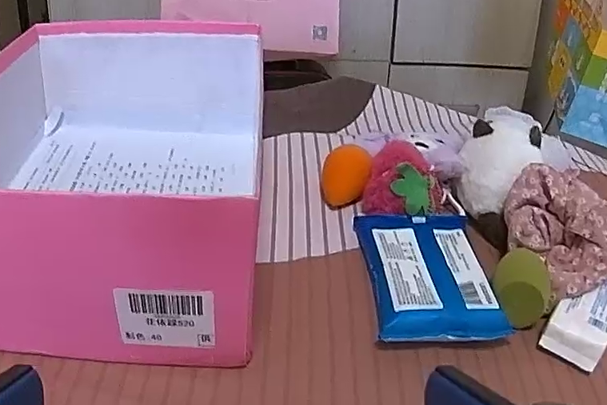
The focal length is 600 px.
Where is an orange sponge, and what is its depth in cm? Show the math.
Location: (343, 176)
Edges: (336, 207), (352, 144)
Span in pixels = √((352 − 336)² + (207 − 144)²) = 65 px
Real span ≈ 5.1 cm
Depth = focal length × real span ÷ span in pixels = 600 × 5.1 ÷ 65 = 47.1 cm
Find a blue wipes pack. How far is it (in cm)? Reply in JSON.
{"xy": [432, 291], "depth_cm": 34.3}
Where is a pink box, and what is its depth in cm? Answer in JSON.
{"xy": [72, 209], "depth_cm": 26.2}
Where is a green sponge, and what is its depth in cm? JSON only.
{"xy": [521, 281], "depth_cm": 32.9}
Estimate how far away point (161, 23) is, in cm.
49.2
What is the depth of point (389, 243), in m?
0.392
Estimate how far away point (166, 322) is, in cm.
29.9
